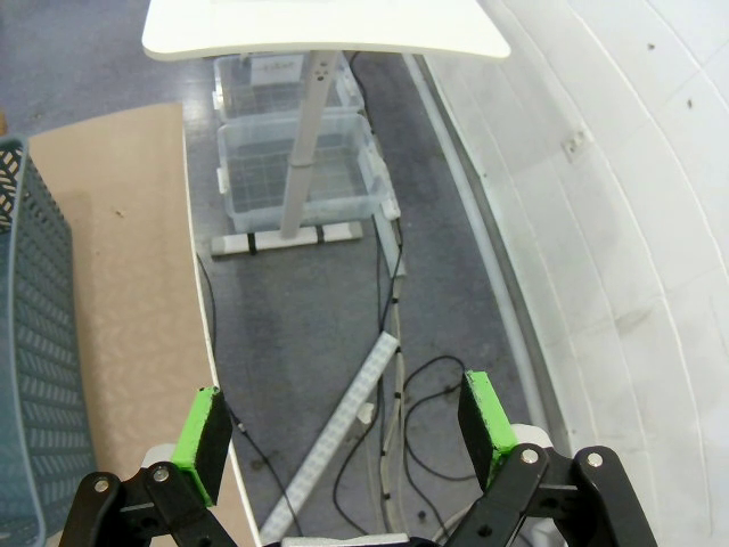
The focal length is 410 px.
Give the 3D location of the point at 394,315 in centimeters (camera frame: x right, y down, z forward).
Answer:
(10.0, 9.7, 133.8)

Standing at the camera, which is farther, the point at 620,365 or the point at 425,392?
the point at 425,392

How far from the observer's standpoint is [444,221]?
1.508m

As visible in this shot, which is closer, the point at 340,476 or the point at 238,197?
the point at 340,476

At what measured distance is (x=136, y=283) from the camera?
0.337m

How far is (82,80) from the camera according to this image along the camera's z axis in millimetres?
1384

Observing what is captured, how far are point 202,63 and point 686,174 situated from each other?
181.8cm

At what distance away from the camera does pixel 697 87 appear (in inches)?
24.55

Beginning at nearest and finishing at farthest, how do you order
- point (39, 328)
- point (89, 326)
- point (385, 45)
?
point (39, 328), point (89, 326), point (385, 45)

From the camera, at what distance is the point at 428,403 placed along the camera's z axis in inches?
49.76

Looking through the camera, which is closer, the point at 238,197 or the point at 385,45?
the point at 385,45

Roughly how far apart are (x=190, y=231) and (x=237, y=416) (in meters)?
0.904

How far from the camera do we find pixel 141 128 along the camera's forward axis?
392 mm

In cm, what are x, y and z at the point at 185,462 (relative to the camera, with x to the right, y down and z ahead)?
(-4.6, 4.6, 9.4)

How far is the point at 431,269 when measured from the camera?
1.426m

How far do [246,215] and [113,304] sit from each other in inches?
38.15

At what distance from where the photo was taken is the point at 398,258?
140.6cm

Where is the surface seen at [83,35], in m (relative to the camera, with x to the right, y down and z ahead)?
(-1.418, -1.261, 1.472)

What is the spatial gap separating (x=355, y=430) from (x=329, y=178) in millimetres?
880

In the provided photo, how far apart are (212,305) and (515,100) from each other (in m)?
1.196

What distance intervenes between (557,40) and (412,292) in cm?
94.3

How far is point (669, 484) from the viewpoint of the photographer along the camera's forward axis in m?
0.822

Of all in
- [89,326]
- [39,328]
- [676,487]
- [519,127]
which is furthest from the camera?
[519,127]
